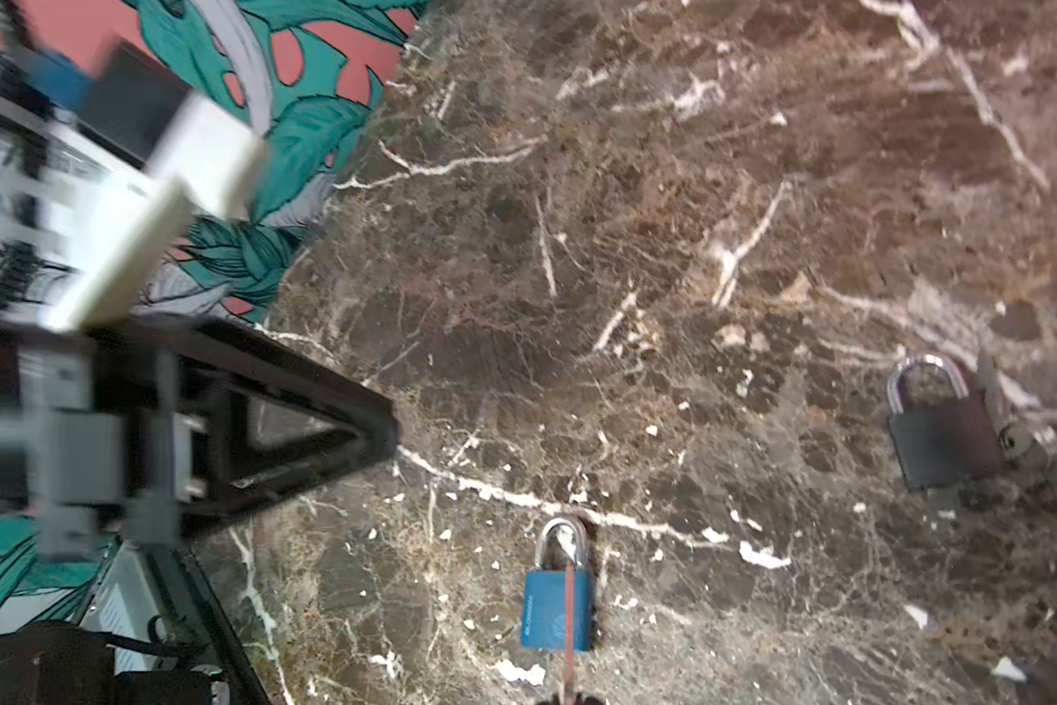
If the frame stays fixed, which way must the picture move to put the black padlock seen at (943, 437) in the centre, left or right?
=> left
To back away from the black padlock, should the gripper move toward the left or right side of the image?
=> left
